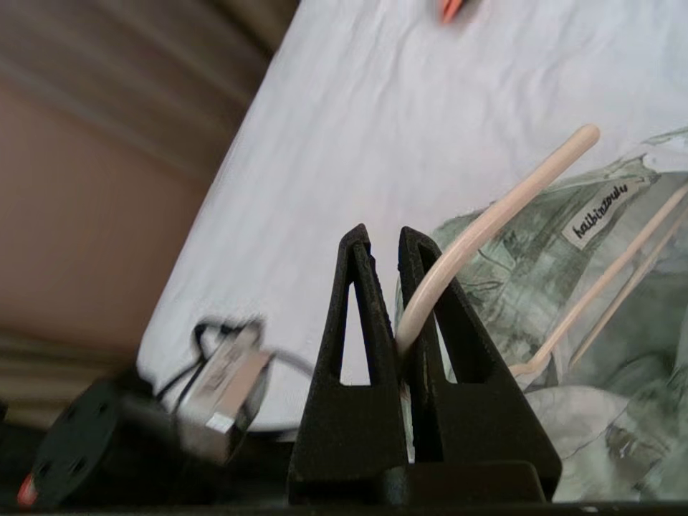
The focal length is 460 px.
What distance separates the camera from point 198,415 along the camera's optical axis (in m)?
0.215

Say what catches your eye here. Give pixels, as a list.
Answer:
- cream hanger (487, 226)

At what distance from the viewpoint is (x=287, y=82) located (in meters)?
0.933

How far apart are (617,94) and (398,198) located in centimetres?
30.8

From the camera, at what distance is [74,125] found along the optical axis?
1348 mm

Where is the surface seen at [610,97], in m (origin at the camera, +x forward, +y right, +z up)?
(0.544, 0.321, 0.194)

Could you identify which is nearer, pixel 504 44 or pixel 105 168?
pixel 504 44

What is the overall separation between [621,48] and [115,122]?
4.463 feet

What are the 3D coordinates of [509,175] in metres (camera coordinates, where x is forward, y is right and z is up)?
(0.592, 0.215, 0.107)

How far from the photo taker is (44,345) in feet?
4.819

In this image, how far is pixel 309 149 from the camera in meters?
0.840

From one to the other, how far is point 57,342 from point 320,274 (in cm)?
119.3

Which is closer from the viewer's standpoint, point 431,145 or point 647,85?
point 647,85

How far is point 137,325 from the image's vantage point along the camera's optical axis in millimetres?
1652

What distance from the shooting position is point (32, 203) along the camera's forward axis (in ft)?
4.385

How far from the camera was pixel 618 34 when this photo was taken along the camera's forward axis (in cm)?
55.8

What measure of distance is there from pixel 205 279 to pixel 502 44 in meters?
0.657

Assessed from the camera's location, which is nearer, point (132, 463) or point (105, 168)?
point (132, 463)
